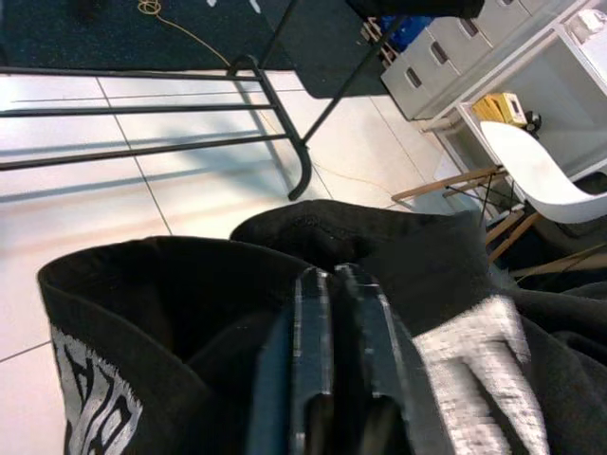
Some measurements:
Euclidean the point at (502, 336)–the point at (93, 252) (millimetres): 196
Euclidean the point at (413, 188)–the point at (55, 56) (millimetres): 1255
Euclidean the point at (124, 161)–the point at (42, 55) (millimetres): 341
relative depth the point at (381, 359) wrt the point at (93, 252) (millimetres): -138
